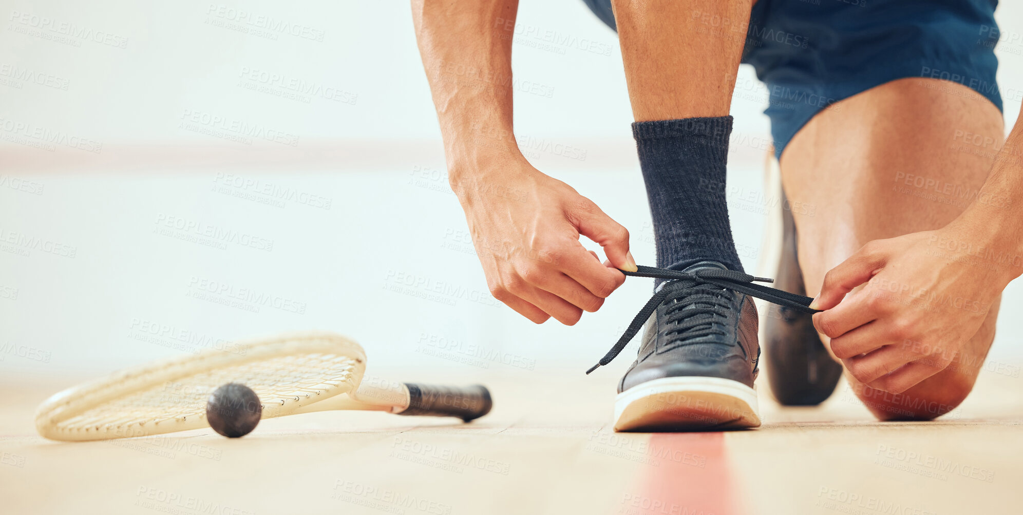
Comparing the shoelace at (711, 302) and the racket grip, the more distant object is the racket grip.
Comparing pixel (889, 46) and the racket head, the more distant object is pixel (889, 46).
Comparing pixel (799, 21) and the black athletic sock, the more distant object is pixel (799, 21).
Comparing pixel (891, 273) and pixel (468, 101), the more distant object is pixel (468, 101).
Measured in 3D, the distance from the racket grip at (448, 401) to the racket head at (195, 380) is 262 millimetres.
